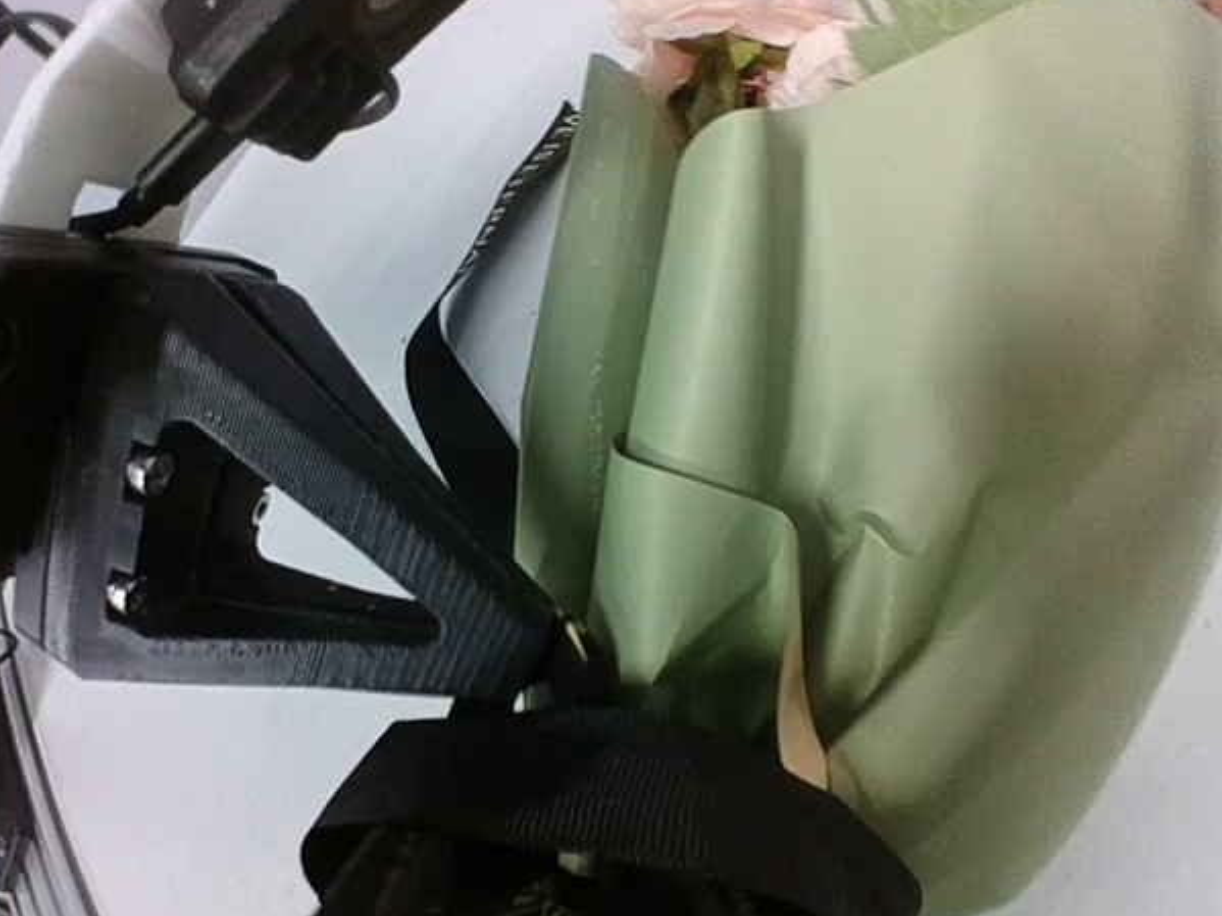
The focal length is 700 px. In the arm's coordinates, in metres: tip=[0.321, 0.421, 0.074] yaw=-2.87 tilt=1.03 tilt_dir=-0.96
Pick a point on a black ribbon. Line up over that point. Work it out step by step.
Black ribbon: at (613, 782)
Spot straight below the gripper: (571, 817)
Error right in the picture ≈ 0.017 m
Error up in the picture ≈ 0.005 m
Picture right, in the arm's axes = (cos(yaw), sin(yaw)) = (cos(-2.87), sin(-2.87)) = (-0.963, -0.268)
Picture up, in the arm's axes = (-sin(yaw), cos(yaw)) = (0.268, -0.963)
Move = error right × picture right + error up × picture up = 0.017 × (-0.963, -0.268) + 0.005 × (0.268, -0.963) = (-0.015, -0.009) m
Target = tip + move = (0.321, 0.421) + (-0.015, -0.009) = (0.306, 0.412) m
Length of the move = √((-0.015)² + (-0.009)²) = 0.017 m
Already lined up (within 0.02 m)? 0.017 < 0.02, so yes
